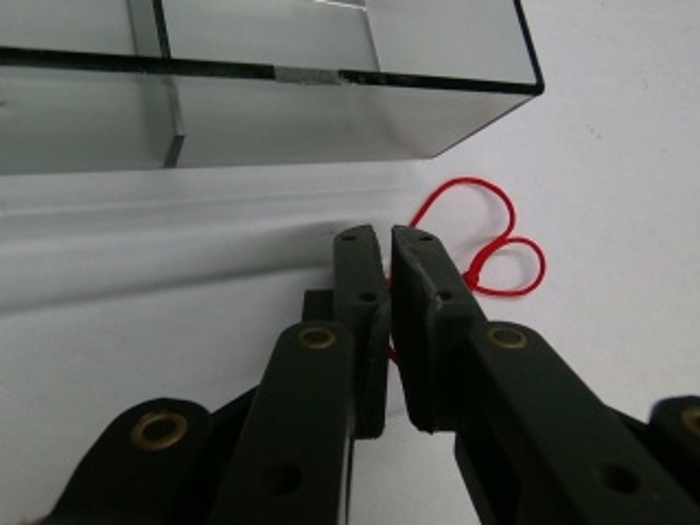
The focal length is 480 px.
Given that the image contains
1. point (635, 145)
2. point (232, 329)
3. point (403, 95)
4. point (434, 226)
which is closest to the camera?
point (403, 95)

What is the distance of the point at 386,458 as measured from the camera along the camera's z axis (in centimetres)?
10.6

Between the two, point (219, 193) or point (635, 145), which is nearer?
point (219, 193)

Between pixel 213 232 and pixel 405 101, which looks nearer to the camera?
pixel 405 101

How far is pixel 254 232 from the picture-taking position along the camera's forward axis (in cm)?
10.3

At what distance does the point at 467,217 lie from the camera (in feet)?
0.429

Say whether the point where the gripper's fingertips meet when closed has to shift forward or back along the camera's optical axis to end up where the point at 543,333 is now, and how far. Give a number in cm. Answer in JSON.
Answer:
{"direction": "forward", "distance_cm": 2.1}

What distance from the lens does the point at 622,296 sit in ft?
0.504

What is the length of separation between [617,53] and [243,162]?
0.538 feet

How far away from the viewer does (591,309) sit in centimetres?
14.6

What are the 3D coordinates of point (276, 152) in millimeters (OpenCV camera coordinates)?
(-14, -21, 90)

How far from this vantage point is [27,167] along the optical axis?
0.075 metres

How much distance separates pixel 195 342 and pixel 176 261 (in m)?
0.017

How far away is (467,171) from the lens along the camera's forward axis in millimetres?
134

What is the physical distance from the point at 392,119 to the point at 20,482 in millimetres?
87

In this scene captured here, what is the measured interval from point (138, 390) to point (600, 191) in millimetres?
150

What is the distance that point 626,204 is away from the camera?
6.48 inches

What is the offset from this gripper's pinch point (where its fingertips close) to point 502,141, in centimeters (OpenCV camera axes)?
(3.6, -4.4, 2.9)

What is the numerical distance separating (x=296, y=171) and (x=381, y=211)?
0.077ft

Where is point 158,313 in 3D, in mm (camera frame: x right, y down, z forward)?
(-37, 10, 91)

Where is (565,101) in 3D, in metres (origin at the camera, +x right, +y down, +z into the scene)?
(0.073, -0.054, 0.159)

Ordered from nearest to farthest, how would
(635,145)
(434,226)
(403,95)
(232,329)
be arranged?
(403,95) < (232,329) < (434,226) < (635,145)

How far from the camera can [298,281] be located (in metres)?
0.106

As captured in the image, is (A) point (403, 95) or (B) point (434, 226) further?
(B) point (434, 226)

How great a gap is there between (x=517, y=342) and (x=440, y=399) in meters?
0.017

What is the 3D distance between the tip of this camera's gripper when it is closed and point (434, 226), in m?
0.024

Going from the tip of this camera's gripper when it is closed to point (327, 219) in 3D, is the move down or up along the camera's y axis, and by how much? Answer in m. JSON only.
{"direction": "up", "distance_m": 0.018}
